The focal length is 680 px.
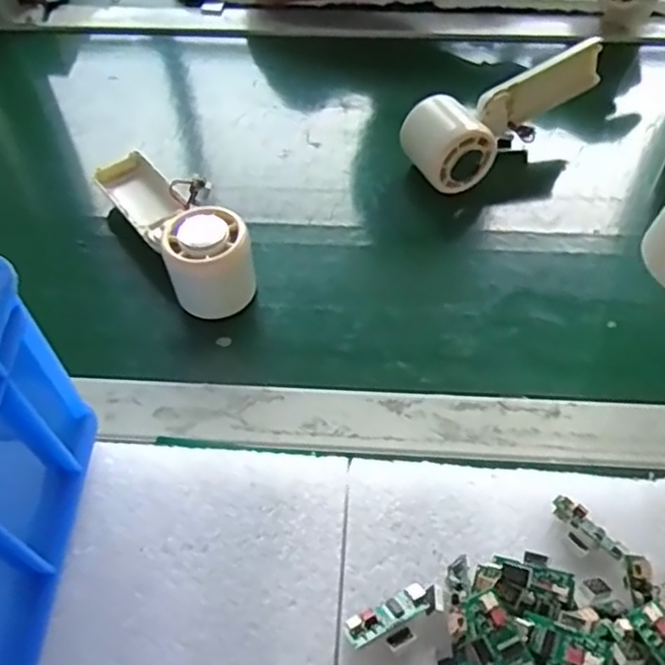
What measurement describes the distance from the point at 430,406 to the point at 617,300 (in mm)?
156

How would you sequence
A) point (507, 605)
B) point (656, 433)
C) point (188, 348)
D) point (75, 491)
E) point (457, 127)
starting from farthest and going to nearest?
point (457, 127), point (188, 348), point (656, 433), point (75, 491), point (507, 605)

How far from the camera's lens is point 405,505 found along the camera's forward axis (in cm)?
34.1

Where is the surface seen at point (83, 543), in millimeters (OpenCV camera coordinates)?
(-122, 104, 335)

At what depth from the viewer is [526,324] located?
1.482ft

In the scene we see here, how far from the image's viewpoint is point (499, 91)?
0.507 m

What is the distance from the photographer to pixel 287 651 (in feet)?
0.999

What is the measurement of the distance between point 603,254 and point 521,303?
3.18 inches

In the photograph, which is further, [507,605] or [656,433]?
[656,433]

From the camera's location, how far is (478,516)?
0.340 meters

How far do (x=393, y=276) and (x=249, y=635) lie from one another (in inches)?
10.11

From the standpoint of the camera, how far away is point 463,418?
1.338ft

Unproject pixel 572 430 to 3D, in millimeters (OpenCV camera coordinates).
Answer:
(142, 58, 402)

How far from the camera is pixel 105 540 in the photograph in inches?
13.19

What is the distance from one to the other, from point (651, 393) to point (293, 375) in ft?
0.749

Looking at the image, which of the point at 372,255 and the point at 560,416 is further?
the point at 372,255

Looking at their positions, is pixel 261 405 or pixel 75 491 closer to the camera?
pixel 75 491

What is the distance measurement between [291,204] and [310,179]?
1.25 inches

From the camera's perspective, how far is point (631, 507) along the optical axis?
13.56 inches

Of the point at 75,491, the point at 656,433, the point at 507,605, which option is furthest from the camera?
the point at 656,433

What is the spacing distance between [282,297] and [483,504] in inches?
8.08

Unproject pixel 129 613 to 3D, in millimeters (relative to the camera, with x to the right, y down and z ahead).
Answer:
(-94, 130, 315)

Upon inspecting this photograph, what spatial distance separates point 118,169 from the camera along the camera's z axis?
0.518m
